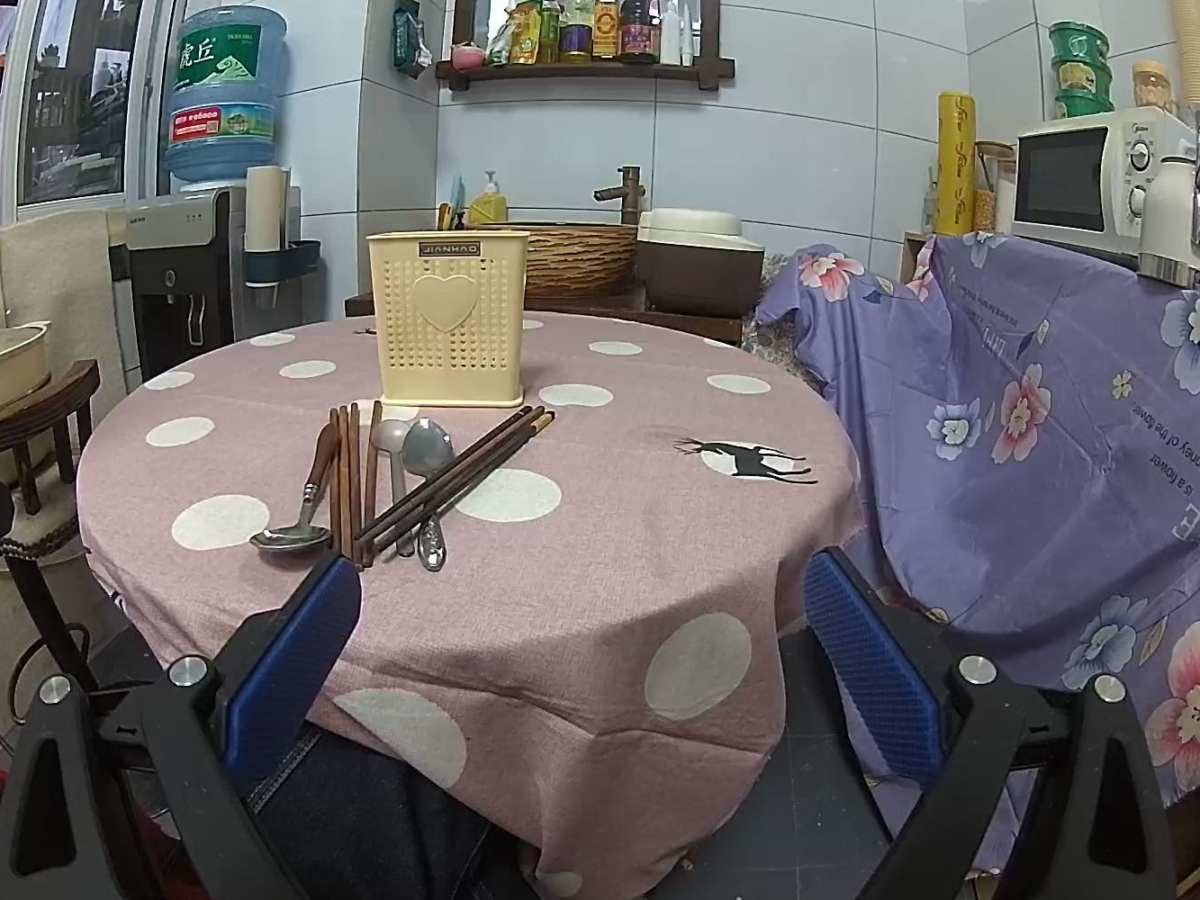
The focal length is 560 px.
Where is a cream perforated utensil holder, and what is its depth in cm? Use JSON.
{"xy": [446, 292], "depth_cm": 46.0}
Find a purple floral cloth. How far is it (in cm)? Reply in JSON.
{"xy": [1017, 474], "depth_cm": 62.2}
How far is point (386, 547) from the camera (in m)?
0.28
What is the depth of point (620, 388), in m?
0.57
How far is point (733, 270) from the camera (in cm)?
91.2
